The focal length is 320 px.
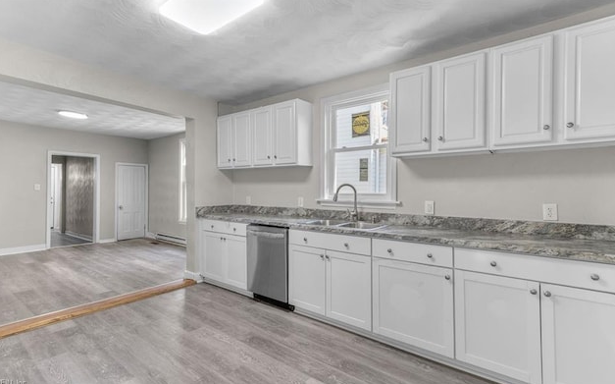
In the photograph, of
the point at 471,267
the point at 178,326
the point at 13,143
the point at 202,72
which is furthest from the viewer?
the point at 13,143

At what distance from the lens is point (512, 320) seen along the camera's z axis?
6.29 ft

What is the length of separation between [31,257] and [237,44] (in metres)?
5.71

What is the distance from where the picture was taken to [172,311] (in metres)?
3.17

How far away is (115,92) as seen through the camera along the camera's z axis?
3345 millimetres

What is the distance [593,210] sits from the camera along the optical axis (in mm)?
2167

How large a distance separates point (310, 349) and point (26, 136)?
22.5 feet

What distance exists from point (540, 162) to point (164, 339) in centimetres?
327

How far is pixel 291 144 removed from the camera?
3594 millimetres

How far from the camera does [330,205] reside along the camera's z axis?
142 inches

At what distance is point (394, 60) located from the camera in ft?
9.87

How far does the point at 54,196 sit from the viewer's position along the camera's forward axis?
366 inches

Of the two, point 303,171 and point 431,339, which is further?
point 303,171

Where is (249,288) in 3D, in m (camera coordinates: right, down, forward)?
(-0.64, 1.07, 3.50)

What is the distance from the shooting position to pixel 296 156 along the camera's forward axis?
11.7 feet

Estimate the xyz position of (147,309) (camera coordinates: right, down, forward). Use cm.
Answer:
(-163, 120, 322)

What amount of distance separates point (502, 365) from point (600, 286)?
0.73m

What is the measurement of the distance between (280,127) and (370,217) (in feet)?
4.85

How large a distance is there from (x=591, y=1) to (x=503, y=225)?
1.62 metres

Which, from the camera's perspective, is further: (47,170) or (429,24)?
(47,170)

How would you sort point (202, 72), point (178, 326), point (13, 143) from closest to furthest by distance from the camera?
point (178, 326) < point (202, 72) < point (13, 143)

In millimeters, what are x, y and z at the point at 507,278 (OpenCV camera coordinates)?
(1226, 529, 1929)

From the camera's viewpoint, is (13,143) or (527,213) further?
(13,143)
